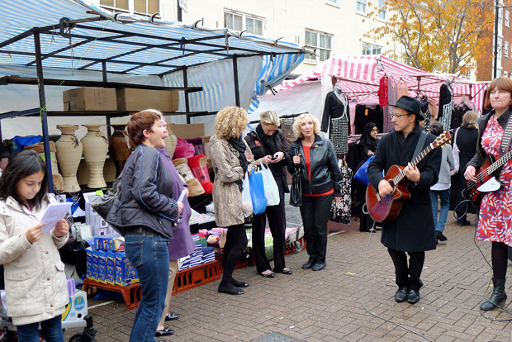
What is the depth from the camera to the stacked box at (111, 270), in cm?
460.9
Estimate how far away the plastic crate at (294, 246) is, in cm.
659.4
